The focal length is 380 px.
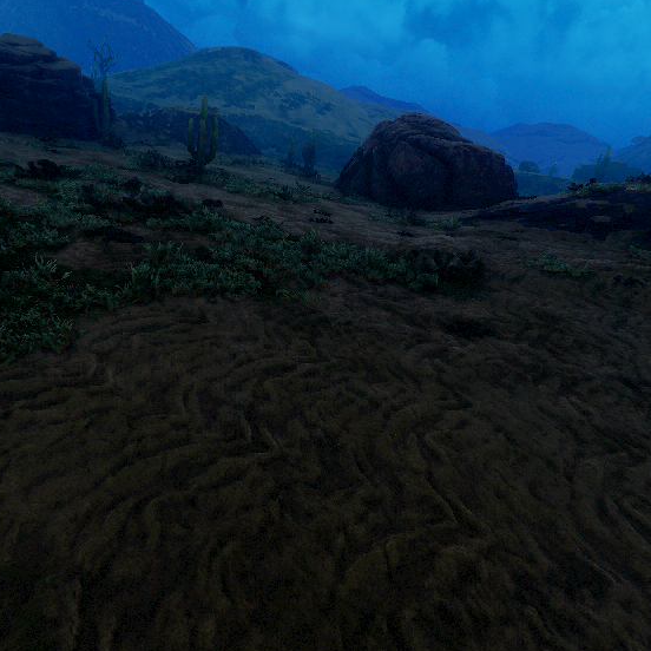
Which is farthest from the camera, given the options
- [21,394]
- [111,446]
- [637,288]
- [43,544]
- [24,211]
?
[637,288]

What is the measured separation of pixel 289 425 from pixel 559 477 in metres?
2.04

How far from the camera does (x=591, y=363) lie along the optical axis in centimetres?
480

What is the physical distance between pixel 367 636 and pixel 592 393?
370 cm

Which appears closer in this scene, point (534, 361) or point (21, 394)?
point (21, 394)

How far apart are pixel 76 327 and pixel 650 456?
5220mm

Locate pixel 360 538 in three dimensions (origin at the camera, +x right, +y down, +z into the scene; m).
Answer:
(0.19, 1.18, 2.09)

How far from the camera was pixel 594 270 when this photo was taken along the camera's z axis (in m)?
7.86

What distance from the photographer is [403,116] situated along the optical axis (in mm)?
21307

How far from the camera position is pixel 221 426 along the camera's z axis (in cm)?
269

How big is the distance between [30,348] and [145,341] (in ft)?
2.84

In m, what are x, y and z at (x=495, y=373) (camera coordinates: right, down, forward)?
(1.87, 0.52, 4.17)

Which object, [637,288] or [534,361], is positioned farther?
[637,288]

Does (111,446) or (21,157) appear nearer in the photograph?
(111,446)

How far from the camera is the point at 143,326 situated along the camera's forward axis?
3.80 m

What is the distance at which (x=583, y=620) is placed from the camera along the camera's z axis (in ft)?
6.18

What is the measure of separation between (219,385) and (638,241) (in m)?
12.2

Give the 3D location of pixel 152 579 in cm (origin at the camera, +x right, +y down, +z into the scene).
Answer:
(-79, 117, 172)

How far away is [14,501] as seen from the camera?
191 cm

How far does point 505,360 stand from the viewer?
455 cm

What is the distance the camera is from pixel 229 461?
2377 mm

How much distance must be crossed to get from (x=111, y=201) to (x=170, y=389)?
6.18m

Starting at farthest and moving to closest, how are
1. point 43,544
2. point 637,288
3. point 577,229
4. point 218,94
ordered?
point 218,94, point 577,229, point 637,288, point 43,544
